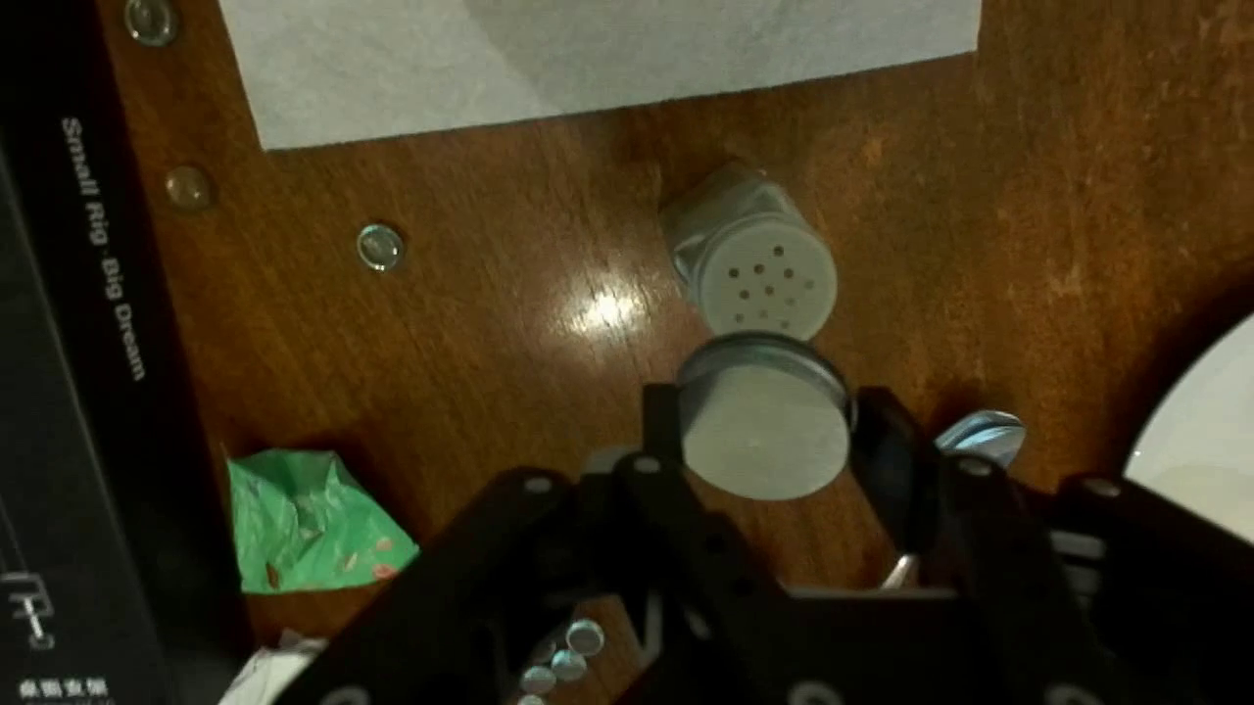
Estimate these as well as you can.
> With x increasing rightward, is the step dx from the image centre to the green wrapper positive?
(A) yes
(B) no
(B) no
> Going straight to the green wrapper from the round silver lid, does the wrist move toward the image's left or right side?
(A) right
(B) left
(B) left
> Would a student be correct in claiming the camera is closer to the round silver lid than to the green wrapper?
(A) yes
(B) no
(A) yes
